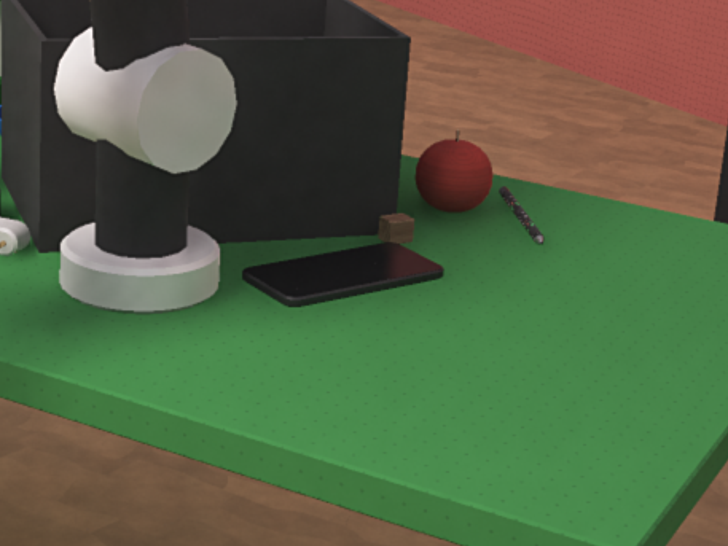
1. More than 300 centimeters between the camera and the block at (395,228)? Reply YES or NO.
NO
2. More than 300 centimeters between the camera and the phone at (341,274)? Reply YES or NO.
NO
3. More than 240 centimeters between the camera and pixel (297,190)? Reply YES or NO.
NO
